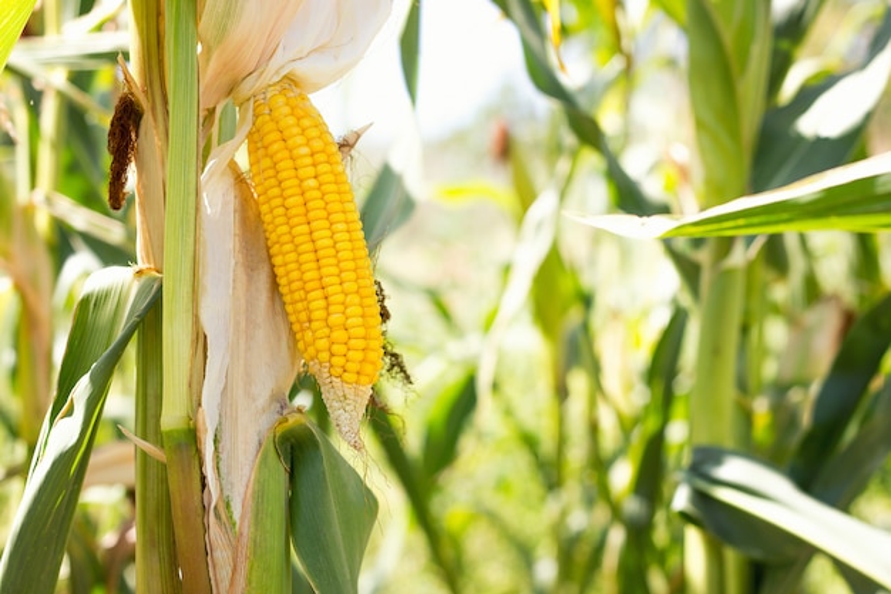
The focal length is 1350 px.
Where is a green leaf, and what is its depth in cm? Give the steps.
Pixel: (659, 410)
Endpoints: (645, 524), (676, 308)
Apparent size = sqrt((676 - 645)^2 + (524 - 308)^2) = 218 px
Physical size: about 18.4 cm
Depth = focal length * physical size / apparent size = 1350 * 18.4 / 218 = 113.9 cm
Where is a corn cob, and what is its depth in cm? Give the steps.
Pixel: (316, 249)
Endpoints: (276, 84), (359, 446)
Apparent size = sqrt((359 - 276)^2 + (446 - 84)^2) = 371 px
Physical size: about 19.5 cm
Depth = focal length * physical size / apparent size = 1350 * 19.5 / 371 = 71.0 cm
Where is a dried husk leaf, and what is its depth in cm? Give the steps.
Pixel: (238, 351)
Endpoints: (221, 590), (238, 171)
Apparent size = sqrt((238 - 221)^2 + (590 - 171)^2) = 419 px
Physical size: about 22.2 cm
Depth = focal length * physical size / apparent size = 1350 * 22.2 / 419 = 71.5 cm
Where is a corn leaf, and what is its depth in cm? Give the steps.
Pixel: (447, 425)
Endpoints: (427, 485), (467, 373)
Apparent size = sqrt((467 - 427)^2 + (485 - 373)^2) = 119 px
Physical size: about 11.1 cm
Depth = focal length * physical size / apparent size = 1350 * 11.1 / 119 = 125.9 cm
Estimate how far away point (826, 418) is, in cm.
97.8
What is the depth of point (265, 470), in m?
0.69
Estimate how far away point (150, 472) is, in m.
0.71
